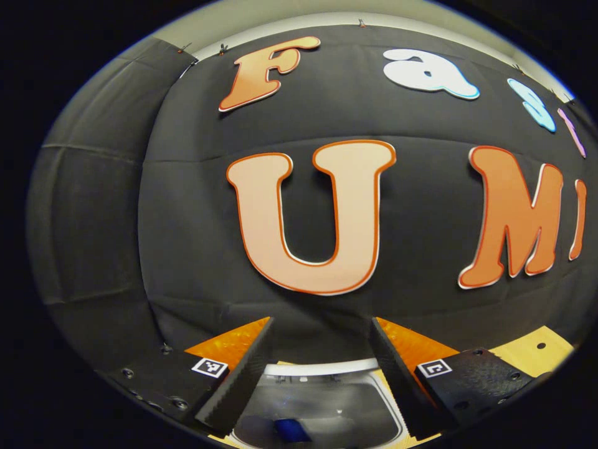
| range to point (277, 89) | 392 mm |
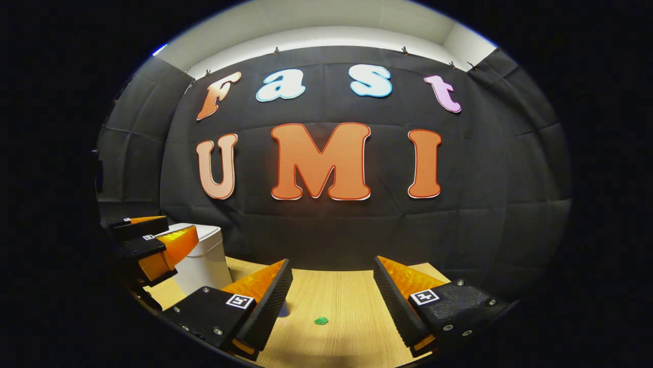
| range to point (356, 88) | 576 mm |
